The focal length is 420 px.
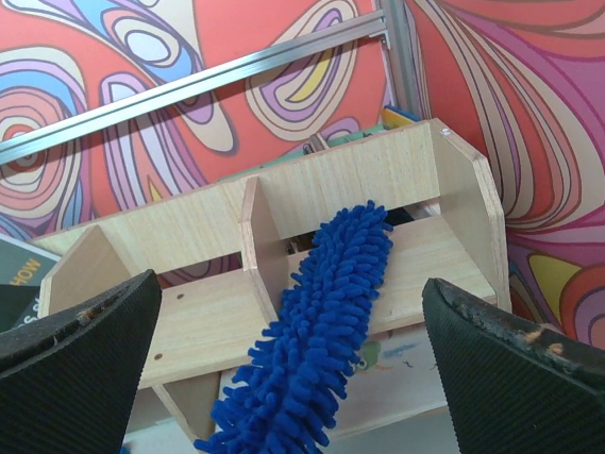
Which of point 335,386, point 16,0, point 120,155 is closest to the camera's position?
point 335,386

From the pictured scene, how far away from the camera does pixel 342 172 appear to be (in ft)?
1.431

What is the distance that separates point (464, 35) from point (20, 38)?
0.612 metres

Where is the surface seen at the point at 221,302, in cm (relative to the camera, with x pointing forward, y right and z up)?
(45.6, -8.8, -8.2)

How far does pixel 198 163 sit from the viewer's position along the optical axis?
742mm

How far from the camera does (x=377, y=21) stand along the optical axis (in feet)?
2.147

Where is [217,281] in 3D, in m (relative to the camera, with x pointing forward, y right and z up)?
(0.495, -0.101, -0.064)

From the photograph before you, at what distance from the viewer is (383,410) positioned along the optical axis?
0.413m

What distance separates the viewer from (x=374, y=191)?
0.448 meters

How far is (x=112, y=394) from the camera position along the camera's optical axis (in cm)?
11.0

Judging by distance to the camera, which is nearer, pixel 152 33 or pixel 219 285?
pixel 219 285

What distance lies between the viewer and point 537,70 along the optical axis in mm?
404

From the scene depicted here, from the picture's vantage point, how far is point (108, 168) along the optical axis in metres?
0.716

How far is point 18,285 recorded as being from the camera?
0.414 m

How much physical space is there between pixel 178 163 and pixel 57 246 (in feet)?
1.001

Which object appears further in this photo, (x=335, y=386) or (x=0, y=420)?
(x=335, y=386)

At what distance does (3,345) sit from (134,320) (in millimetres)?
46

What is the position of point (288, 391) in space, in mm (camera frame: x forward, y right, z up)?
(282, -9, -112)

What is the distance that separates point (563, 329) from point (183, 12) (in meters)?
0.682

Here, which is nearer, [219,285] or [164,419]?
[219,285]

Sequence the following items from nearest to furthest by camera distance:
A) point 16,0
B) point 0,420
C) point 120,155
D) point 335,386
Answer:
point 0,420, point 335,386, point 16,0, point 120,155

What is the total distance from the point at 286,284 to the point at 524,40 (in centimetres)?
32.9
